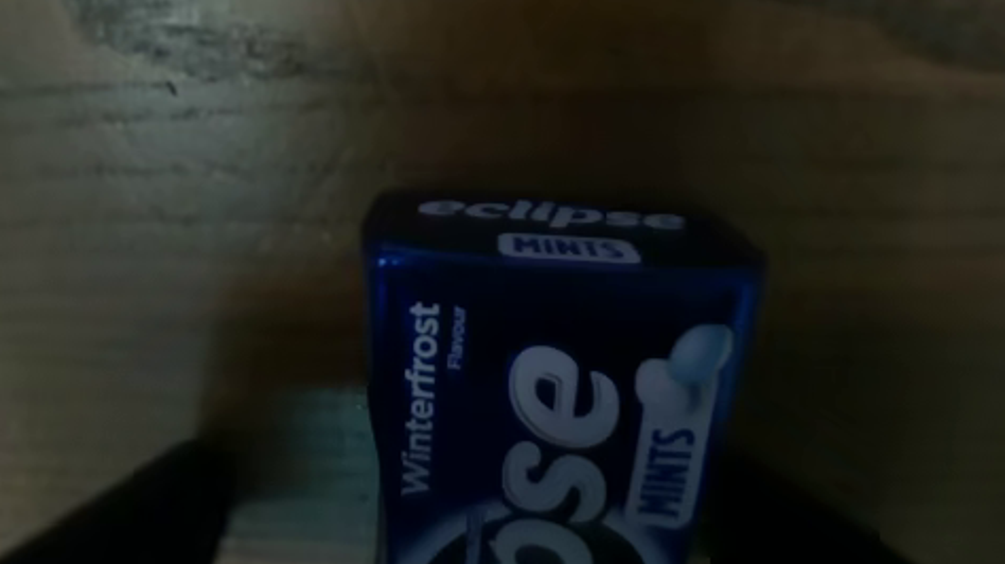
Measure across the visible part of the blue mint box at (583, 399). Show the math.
Real size ≈ 3.5 cm
Opposite edges: (369, 399), (730, 399)
Apparent size = 730 - 369 = 361 px
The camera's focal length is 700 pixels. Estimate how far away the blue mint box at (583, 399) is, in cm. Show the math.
Distance from the camera = focal length · real size / apparent size = 700 · 3.5 / 361 = 6.8 cm
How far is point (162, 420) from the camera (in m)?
0.098
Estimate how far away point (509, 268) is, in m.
0.064
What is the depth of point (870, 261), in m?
0.090
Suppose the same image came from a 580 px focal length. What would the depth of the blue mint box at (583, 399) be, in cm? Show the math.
Distance from the camera = focal length · real size / apparent size = 580 · 3.5 / 361 = 5.6 cm
